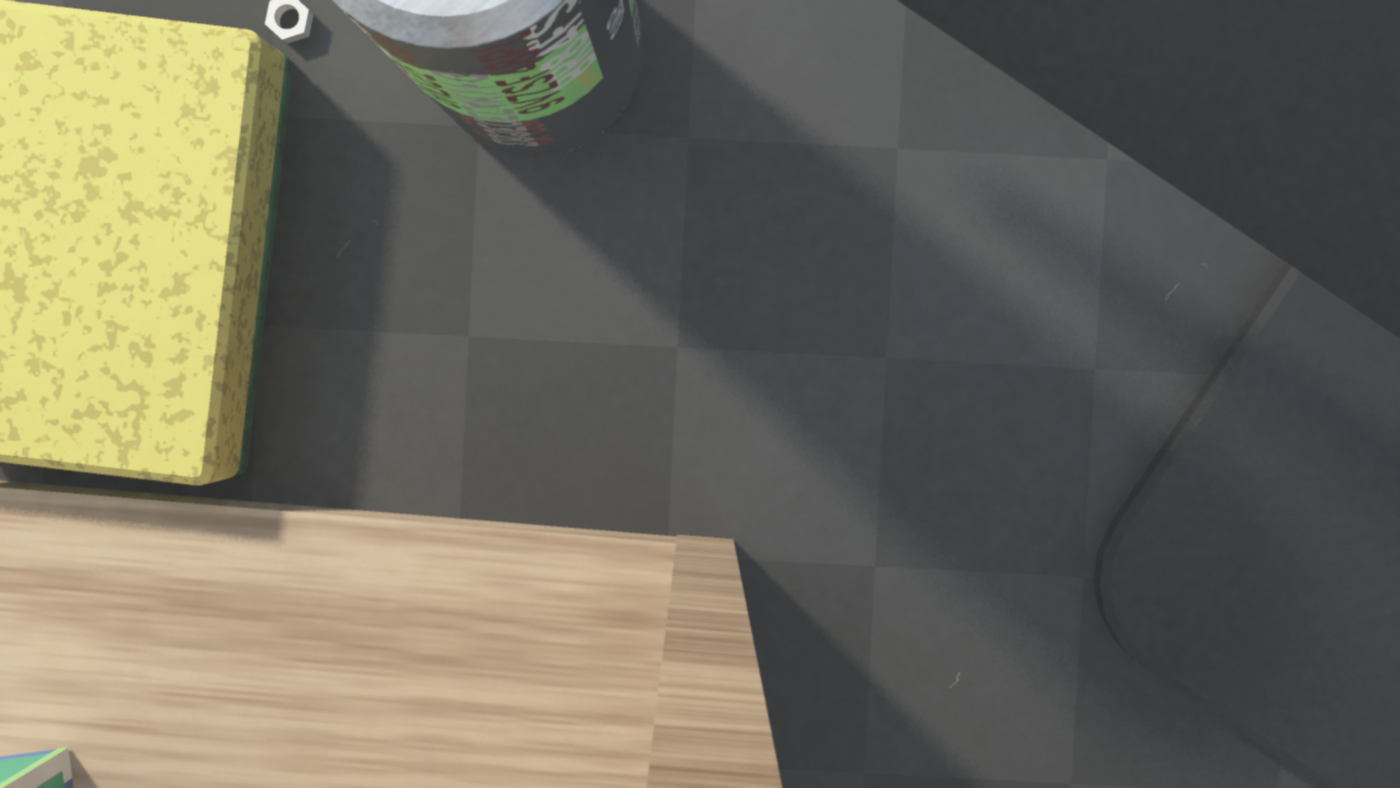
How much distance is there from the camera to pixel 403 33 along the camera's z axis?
0.769 ft

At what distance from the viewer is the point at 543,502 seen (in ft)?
1.205

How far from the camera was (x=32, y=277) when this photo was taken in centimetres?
33.6

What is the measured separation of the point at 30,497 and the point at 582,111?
16.3 centimetres

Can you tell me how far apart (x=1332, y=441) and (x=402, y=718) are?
9.25 inches

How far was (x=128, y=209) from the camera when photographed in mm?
336

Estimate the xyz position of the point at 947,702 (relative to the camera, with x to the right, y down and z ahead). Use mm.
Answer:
(62, 77, 368)

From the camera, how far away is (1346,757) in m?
0.359

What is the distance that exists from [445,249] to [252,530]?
8.3 centimetres

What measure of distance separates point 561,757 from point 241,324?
5.06 inches

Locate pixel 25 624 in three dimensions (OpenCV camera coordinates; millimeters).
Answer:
(-162, 55, 354)

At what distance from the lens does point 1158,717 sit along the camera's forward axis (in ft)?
1.209

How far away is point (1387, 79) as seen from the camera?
0.189 metres

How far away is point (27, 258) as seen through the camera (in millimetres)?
336

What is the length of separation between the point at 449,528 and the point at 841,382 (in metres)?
0.103

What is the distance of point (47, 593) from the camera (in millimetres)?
353

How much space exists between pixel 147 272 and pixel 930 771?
0.224 m

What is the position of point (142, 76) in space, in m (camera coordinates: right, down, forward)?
(-0.127, -0.072, 0.335)
